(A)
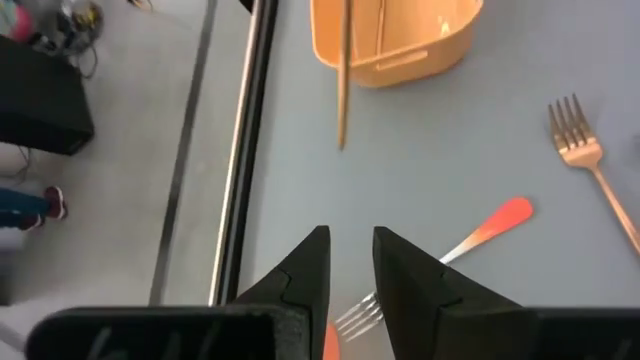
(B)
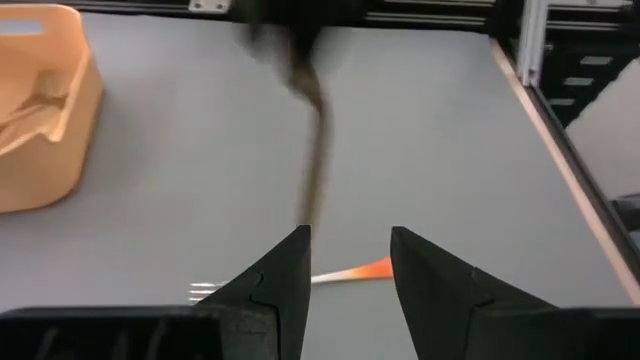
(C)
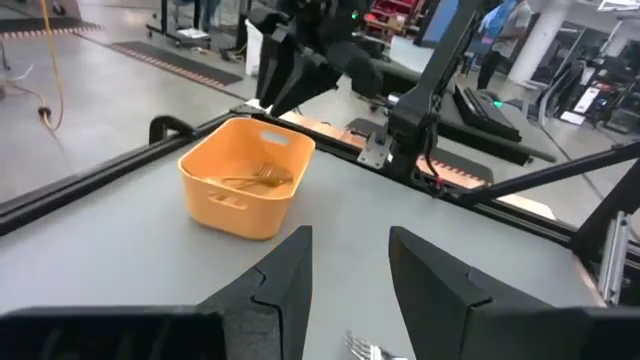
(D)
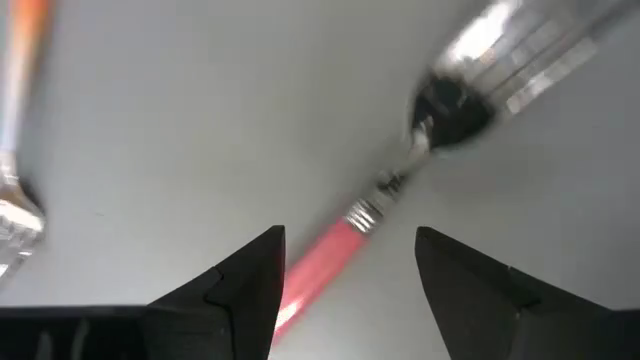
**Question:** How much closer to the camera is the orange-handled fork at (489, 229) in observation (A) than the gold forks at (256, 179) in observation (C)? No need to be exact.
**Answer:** 237 mm

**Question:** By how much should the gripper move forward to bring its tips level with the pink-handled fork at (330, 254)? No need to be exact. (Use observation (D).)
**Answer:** 10 mm

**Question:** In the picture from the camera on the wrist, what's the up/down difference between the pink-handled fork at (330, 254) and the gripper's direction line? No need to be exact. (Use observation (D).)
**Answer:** down by 12 mm

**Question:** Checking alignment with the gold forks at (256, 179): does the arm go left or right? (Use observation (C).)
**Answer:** left

